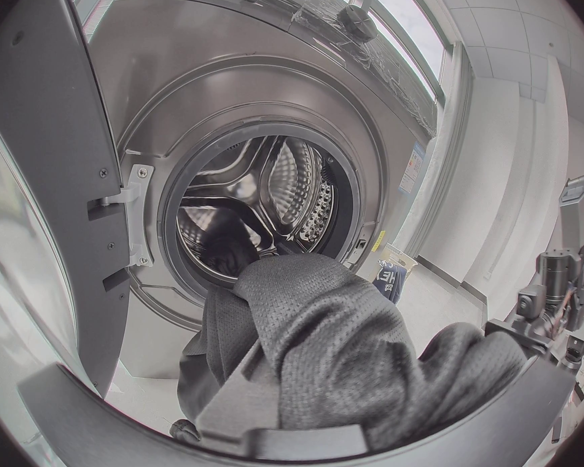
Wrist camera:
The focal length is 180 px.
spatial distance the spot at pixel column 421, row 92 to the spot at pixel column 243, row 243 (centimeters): 54.5
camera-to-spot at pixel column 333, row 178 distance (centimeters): 28.6
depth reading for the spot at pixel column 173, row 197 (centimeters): 17.1
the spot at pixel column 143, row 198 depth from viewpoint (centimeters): 15.7
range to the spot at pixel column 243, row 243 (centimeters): 46.7
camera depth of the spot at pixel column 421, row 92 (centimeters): 23.3
